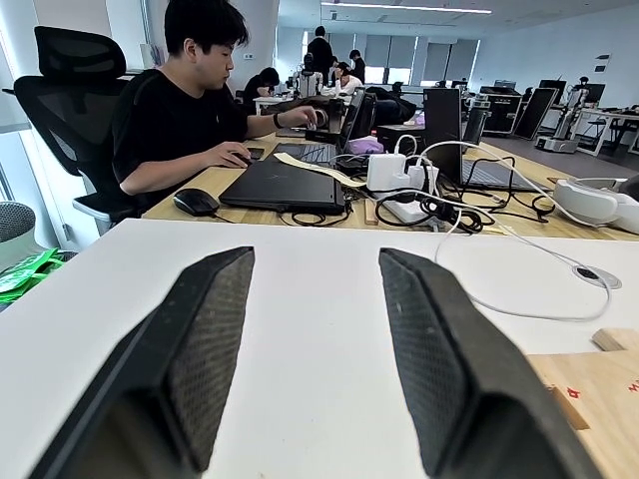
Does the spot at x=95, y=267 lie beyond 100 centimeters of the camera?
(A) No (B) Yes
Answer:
(A)
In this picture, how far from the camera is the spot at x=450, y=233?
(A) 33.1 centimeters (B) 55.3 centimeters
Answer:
(B)
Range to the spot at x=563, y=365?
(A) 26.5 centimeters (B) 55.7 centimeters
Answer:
(A)
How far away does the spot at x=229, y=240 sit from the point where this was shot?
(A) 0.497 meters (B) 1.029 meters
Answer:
(A)
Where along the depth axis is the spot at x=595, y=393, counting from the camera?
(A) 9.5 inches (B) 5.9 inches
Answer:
(A)
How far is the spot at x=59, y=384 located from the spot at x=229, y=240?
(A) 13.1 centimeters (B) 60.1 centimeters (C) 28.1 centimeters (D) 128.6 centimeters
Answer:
(C)
